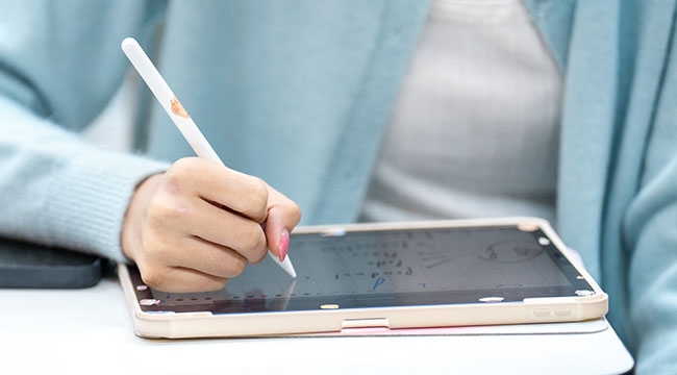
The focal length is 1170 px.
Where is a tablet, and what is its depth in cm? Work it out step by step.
Location: (385, 284)
Opposite edges: (131, 305), (581, 268)
Size in pixels = √((581 - 131)² + (305 - 268)²) = 452 px
True size ≈ 24.5 cm
Distance from the camera = focal length · true size / size in pixels = 1170 · 24.5 / 452 = 63.4 cm
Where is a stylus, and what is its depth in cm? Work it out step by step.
Location: (178, 115)
Opposite edges: (124, 40), (295, 277)
Size in pixels = √((295 - 124)² + (277 - 40)²) = 292 px
True size ≈ 15.5 cm
Distance from the camera = focal length · true size / size in pixels = 1170 · 15.5 / 292 = 62.1 cm
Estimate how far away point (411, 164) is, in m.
0.869
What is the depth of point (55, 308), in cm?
64.6
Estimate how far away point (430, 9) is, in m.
0.833
